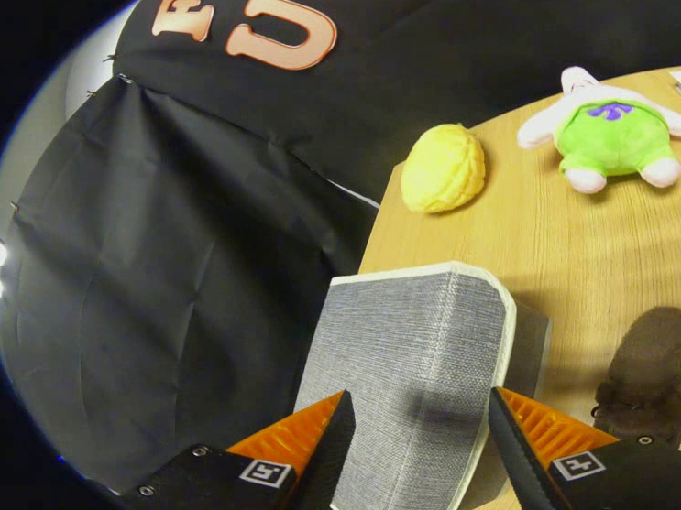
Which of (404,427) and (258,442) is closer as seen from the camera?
(258,442)

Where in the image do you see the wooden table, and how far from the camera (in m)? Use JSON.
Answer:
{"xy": [630, 239], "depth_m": 0.204}

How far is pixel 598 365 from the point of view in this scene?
18.5 centimetres

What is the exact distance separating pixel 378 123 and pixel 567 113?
62.2cm

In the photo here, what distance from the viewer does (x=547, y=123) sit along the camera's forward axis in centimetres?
24.9

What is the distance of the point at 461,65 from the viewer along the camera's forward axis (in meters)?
0.48

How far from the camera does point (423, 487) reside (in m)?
0.13

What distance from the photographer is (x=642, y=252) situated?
0.19 metres

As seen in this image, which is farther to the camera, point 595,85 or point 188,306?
point 188,306

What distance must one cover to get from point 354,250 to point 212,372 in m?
0.67

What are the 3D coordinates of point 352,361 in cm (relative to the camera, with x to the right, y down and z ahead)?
(0.7, 10.3, 24.2)

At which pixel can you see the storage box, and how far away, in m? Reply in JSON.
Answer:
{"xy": [411, 367], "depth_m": 0.177}

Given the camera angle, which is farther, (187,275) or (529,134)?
(187,275)

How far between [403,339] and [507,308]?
75mm

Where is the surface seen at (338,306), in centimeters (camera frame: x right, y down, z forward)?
(-0.3, 6.0, 30.6)

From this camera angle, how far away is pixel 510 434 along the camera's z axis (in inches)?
3.28

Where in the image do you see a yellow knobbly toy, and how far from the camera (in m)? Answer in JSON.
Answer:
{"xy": [444, 168], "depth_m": 0.412}

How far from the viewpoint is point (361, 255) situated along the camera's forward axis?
1.06m

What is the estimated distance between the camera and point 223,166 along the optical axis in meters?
0.95

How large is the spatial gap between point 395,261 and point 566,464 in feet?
1.82
